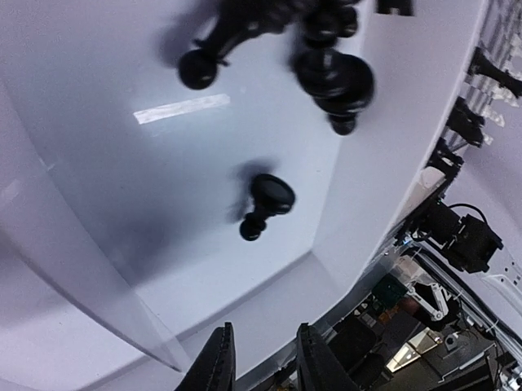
Relative to the claw's center line in the wrist camera, how far up or down is the small black pawn at x=274, y=197? Report lengths in cm. No need to be exact.

Up by 4 cm.

The small black pawn at x=274, y=197 is how far from the camera? Report lengths in cm. No need to be exact.

~10 cm.

